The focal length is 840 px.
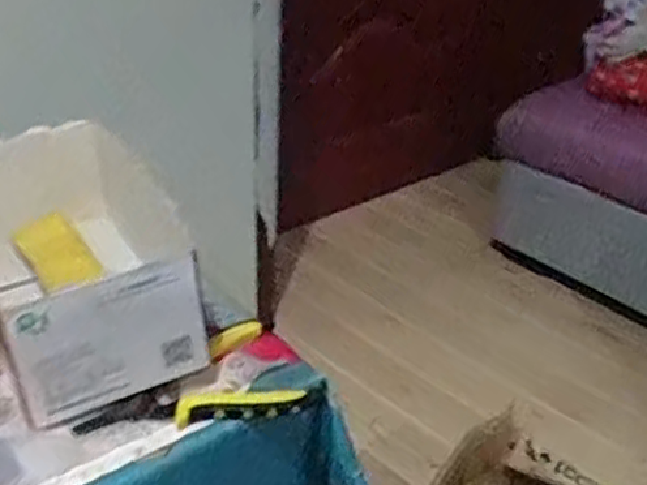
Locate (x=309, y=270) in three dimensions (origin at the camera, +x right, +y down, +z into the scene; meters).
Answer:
(-0.025, 0.052, 1.547)

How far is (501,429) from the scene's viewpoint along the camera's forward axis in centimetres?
99.7

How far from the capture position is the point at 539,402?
136.7 centimetres

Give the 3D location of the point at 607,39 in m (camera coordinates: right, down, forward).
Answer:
(0.524, -0.375, 1.512)

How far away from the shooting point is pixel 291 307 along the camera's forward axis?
57.71 inches

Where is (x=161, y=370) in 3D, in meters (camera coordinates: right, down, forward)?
(-0.109, 0.086, 0.573)

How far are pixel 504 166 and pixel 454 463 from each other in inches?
33.11

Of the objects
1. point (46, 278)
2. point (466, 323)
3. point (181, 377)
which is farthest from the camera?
point (466, 323)

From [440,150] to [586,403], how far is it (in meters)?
0.654

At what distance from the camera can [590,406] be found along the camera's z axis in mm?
1366

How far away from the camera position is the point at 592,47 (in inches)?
62.51

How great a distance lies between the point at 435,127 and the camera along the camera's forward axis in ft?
5.733

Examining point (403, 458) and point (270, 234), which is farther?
point (270, 234)

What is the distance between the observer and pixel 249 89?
1.298 m

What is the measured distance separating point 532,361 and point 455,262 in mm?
426

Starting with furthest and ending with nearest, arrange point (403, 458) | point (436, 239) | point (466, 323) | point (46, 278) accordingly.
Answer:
point (436, 239)
point (466, 323)
point (403, 458)
point (46, 278)

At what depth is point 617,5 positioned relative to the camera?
1686 mm

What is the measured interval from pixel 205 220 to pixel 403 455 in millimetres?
528

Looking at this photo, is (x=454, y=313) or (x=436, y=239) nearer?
(x=454, y=313)

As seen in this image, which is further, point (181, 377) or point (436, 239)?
point (436, 239)

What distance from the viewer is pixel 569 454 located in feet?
4.254

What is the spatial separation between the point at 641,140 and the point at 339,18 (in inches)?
25.69

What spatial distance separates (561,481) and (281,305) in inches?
25.78
